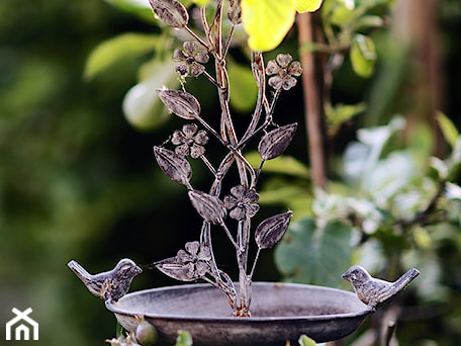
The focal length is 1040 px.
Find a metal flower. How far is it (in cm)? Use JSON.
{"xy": [190, 141], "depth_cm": 92.8}
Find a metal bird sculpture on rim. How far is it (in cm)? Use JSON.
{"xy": [376, 285], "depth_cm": 90.6}
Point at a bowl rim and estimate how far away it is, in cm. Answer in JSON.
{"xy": [239, 320], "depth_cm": 82.7}
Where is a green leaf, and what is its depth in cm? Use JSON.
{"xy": [314, 252], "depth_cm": 126.9}
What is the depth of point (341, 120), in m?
1.422
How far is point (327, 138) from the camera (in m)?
1.441
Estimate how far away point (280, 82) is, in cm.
92.8
